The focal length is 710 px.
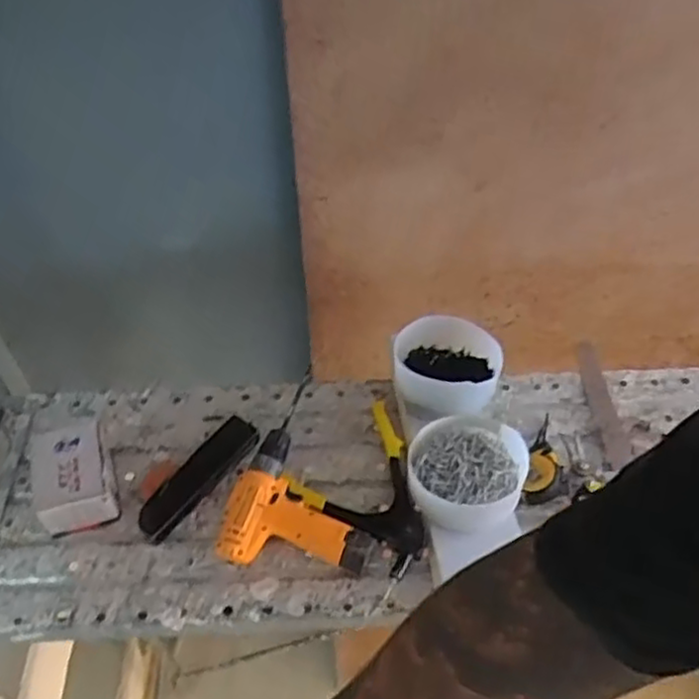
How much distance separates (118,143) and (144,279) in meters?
0.282

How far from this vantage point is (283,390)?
1.142 meters

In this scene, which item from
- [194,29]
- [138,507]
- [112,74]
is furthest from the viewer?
[112,74]

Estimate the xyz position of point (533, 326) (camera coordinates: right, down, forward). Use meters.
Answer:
(0.355, -0.045, 1.380)

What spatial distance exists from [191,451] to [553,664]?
0.820 meters

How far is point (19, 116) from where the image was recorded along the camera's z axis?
131.9 cm

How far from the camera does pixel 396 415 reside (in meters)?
1.117

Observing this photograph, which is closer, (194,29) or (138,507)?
(138,507)

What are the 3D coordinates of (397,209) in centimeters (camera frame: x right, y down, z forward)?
(8.2, -24.1, 122.6)

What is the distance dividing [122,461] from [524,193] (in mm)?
794

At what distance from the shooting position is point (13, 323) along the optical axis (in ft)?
4.979

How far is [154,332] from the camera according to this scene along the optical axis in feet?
5.052

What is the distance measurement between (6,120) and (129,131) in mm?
236

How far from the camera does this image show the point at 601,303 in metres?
1.330

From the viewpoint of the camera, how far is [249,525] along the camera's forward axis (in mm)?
930

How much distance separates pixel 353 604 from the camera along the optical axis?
91.4 cm

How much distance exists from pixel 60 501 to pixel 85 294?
0.669 metres

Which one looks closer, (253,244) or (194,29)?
(194,29)

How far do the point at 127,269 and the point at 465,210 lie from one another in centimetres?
70.1

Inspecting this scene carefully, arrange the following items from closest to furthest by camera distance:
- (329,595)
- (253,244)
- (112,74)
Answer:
(329,595)
(112,74)
(253,244)

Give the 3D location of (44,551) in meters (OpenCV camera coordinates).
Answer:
(-0.415, 0.275, 0.970)

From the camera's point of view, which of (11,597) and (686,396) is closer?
(11,597)

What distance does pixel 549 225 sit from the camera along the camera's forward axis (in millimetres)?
1307
